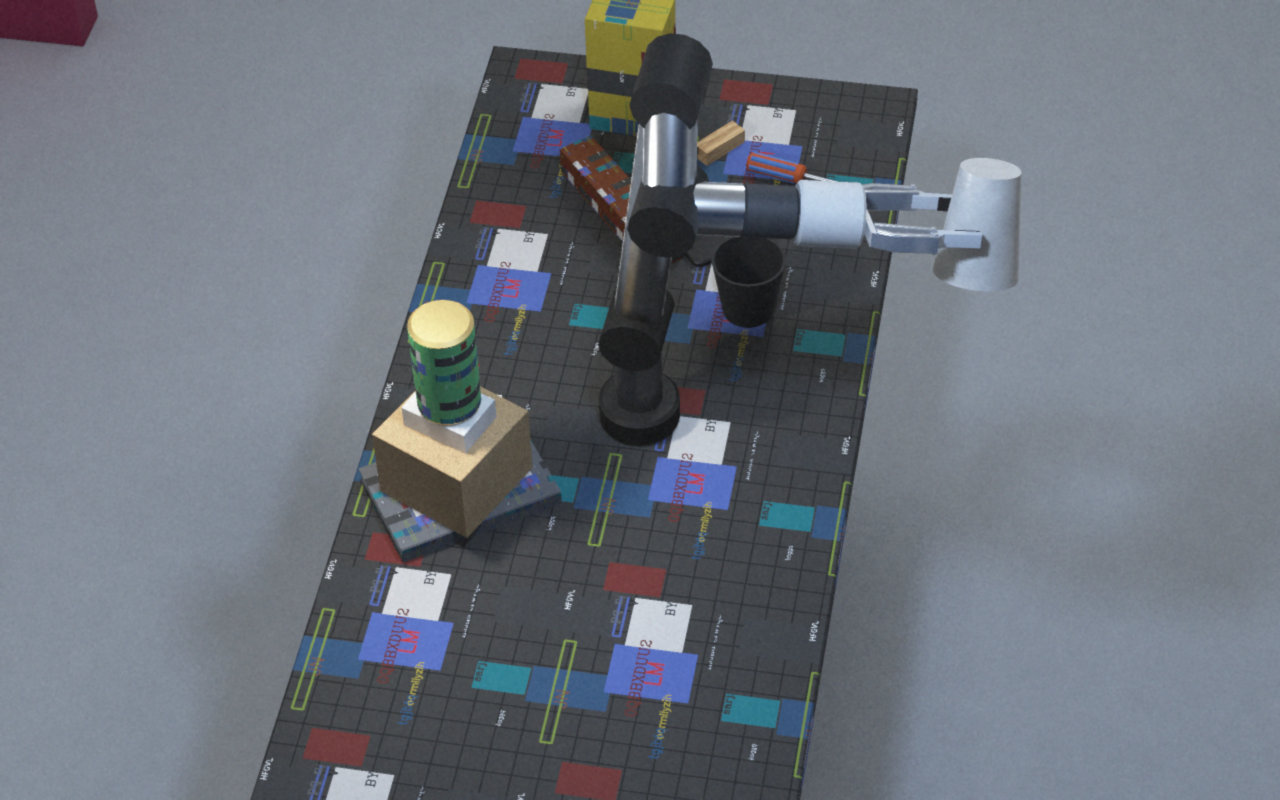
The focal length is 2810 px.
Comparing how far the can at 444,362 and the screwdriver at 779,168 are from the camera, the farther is the screwdriver.
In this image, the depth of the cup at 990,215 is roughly 2.69 meters.
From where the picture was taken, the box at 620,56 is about 3.26 meters away.
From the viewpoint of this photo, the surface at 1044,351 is 3.95 meters away.
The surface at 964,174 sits 2.70 meters from the camera.
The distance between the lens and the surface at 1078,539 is 3.72 meters.
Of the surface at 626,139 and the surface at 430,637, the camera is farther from the surface at 626,139.
